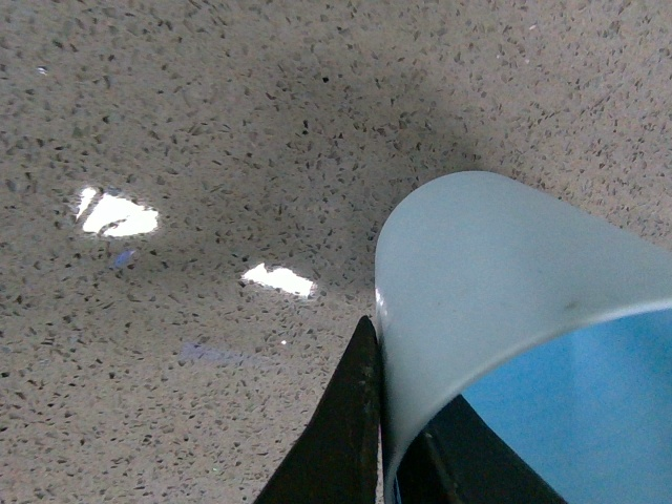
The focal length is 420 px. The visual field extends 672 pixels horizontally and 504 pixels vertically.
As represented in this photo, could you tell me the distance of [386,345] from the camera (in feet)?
0.281

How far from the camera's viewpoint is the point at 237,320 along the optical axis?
0.150 metres

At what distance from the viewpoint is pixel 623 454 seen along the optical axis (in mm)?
112

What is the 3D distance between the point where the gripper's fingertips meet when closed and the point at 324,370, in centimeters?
7.0

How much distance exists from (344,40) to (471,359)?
4.32 inches

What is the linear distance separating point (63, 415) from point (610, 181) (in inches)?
9.13

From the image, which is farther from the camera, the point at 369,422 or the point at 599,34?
the point at 599,34

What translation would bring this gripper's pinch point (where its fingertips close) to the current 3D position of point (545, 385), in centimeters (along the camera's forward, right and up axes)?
(2.6, 5.6, -1.8)

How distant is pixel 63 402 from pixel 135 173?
8.2 centimetres

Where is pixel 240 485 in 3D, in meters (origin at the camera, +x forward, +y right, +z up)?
(0.172, -0.039, -0.094)

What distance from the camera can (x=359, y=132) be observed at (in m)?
0.142

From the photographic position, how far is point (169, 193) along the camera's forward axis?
5.13 inches

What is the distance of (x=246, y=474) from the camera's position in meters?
0.171

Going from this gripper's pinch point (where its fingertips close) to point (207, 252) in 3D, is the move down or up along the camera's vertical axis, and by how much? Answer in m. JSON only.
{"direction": "up", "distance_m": 0.023}

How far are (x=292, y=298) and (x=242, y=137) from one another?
0.059 m

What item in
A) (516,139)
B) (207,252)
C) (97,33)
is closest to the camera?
(97,33)

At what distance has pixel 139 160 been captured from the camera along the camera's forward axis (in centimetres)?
12.5

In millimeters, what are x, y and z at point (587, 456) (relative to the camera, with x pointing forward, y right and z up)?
(116, 70, -55)

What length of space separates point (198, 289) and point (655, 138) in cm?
19.9

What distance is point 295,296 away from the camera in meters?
0.153

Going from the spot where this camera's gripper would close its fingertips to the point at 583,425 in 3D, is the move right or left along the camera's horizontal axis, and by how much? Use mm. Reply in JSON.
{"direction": "right", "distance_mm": 63}

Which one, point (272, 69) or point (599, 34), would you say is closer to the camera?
point (272, 69)

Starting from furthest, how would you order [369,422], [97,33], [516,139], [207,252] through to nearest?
[516,139] > [207,252] > [97,33] > [369,422]

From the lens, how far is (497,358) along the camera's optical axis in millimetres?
62

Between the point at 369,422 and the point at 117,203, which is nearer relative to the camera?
the point at 369,422

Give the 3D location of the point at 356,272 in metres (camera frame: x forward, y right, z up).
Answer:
(0.157, 0.008, -0.005)

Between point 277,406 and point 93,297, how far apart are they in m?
0.078
